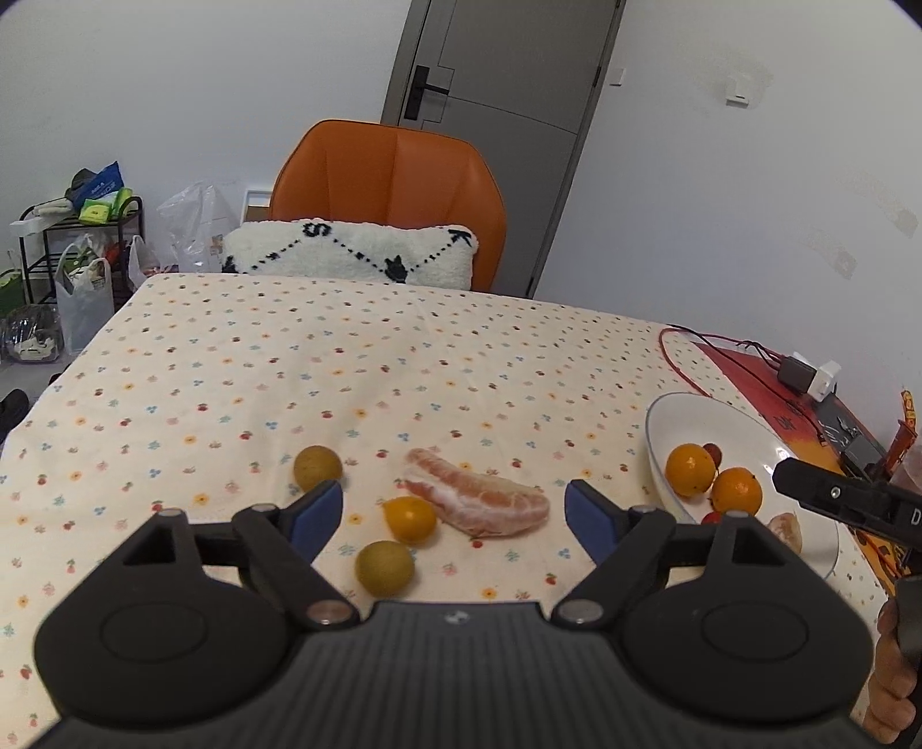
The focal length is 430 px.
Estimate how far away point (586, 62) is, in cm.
143.0
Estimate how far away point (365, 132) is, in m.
0.759
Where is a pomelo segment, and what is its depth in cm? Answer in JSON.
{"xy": [479, 500], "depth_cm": 22.3}
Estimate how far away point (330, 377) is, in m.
0.311
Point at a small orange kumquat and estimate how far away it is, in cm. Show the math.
Position in the image: (410, 520)
Edges: (388, 527), (435, 512)
Size in pixels = sqrt((435 - 388)**2 + (527 - 512)**2) = 49 px
Physical size ~ 2.5 cm
Distance from the camera = focal length * physical size / size in pixels = 430 * 2.5 / 49 = 21.9 cm
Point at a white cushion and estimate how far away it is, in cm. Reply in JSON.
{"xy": [352, 254], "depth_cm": 70.8}
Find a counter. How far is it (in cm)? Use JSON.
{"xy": [346, 369], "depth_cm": 32.1}
